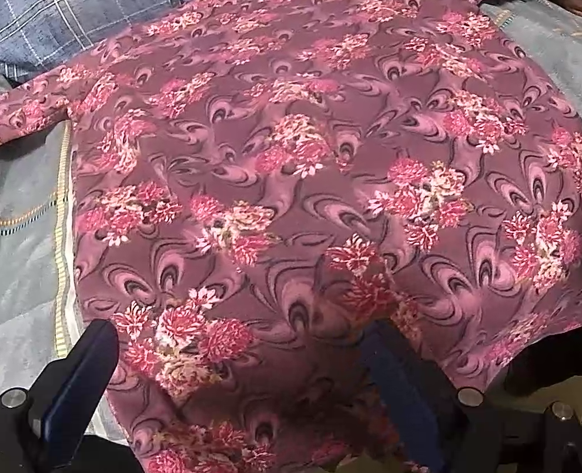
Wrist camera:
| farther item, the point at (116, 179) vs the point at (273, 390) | the point at (116, 179) |
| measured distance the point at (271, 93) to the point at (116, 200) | 5.1in |
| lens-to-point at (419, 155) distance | 8.3in |
